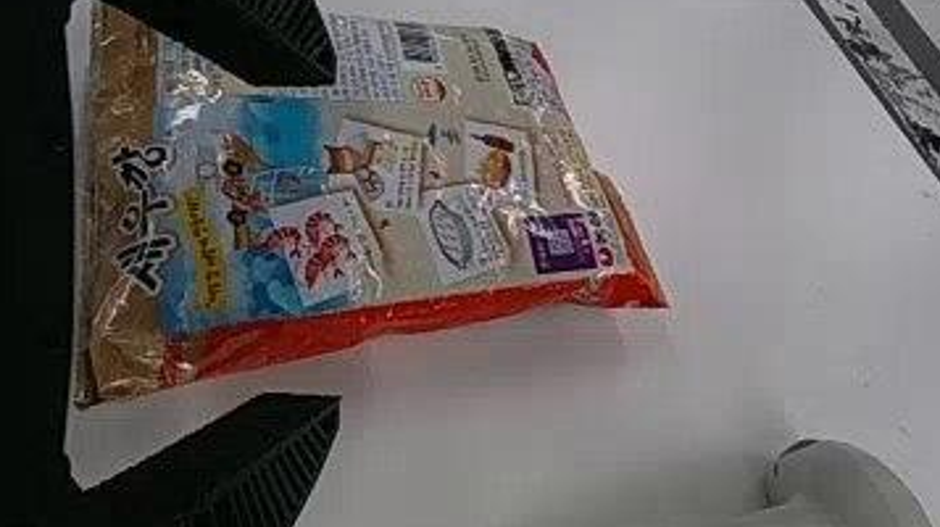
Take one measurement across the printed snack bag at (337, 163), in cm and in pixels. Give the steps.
Actual size ≈ 19.3 cm
Edge pixels: (87, 206), (573, 124)
Apparent size = sqrt((573 - 87)^2 + (206 - 124)^2) = 493 px
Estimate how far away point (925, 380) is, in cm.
34.7
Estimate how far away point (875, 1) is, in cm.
273.5
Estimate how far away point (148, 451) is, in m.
0.184
